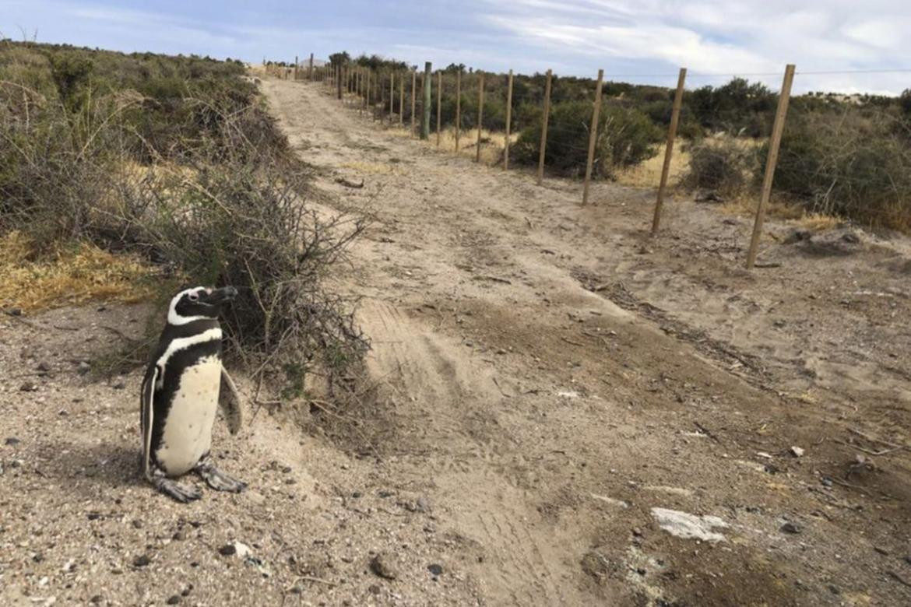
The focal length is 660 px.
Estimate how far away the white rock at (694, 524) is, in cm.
339.8
